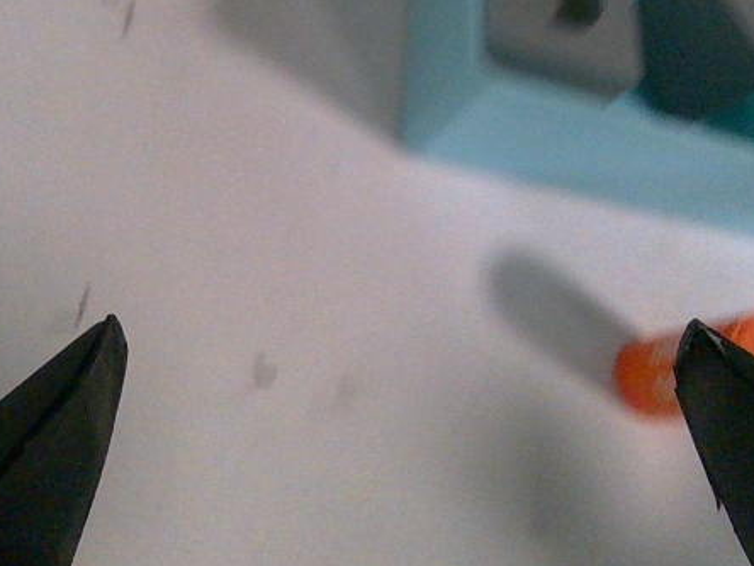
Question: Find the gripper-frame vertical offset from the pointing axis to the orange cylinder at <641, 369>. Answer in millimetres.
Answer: Down: 204 mm

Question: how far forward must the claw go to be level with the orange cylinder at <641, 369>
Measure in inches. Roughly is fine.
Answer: Roughly 8 in

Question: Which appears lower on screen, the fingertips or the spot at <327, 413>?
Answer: The spot at <327, 413>

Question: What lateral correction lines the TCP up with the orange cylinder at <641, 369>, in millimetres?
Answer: Right: 165 mm

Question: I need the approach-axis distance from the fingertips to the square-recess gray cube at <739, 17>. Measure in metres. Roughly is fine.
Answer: Roughly 0.32 m

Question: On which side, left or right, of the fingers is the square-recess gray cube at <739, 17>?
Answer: Right

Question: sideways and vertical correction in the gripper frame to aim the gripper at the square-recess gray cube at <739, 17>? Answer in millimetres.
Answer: Right: 237 mm, down: 44 mm

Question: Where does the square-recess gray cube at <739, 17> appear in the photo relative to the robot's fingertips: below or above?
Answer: Above

